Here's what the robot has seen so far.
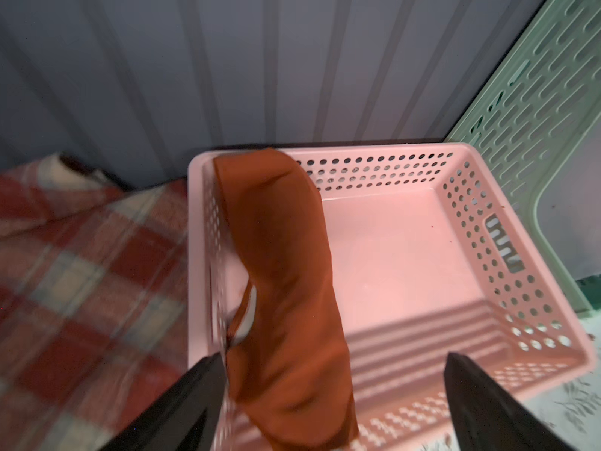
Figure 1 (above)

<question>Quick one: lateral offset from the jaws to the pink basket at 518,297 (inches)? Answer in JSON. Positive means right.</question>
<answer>{"right_in": 8.2}</answer>
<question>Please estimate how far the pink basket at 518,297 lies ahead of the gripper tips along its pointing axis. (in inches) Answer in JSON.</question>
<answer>{"result_in": 6.1}</answer>
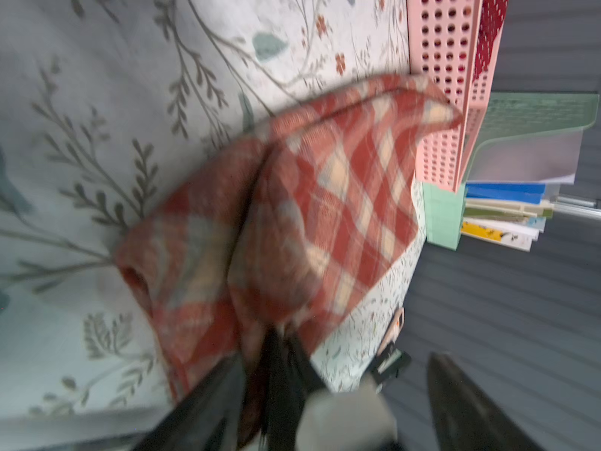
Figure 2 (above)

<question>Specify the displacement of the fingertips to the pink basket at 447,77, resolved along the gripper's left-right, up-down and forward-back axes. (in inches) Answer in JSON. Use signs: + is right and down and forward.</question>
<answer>{"right_in": 6.2, "down_in": -3.9, "forward_in": 12.8}</answer>
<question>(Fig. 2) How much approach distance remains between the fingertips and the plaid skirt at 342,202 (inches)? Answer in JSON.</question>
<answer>{"result_in": 7.2}</answer>
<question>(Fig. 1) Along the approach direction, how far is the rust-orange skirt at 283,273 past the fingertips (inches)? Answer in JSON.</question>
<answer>{"result_in": 4.5}</answer>
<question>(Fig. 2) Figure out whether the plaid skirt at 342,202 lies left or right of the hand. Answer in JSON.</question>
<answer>{"result": "right"}</answer>
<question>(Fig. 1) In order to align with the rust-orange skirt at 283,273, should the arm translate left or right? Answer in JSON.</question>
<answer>{"result": "left"}</answer>
